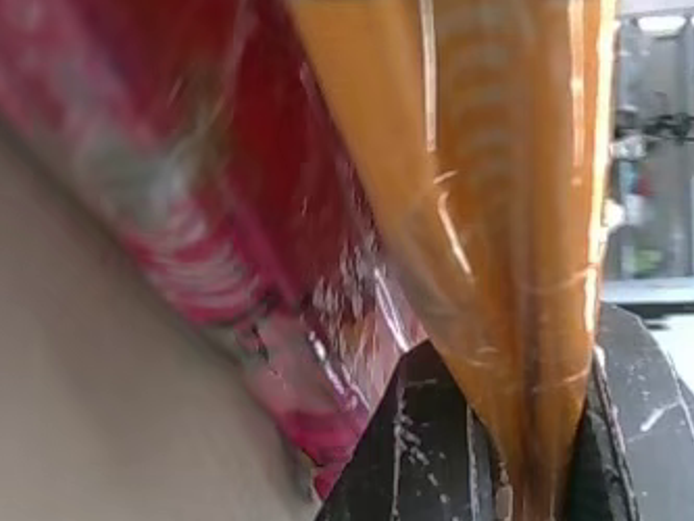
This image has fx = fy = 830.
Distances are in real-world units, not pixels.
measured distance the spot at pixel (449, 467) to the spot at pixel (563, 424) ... 11 mm
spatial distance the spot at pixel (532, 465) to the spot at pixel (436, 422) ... 10 mm
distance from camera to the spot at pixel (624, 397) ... 68 mm
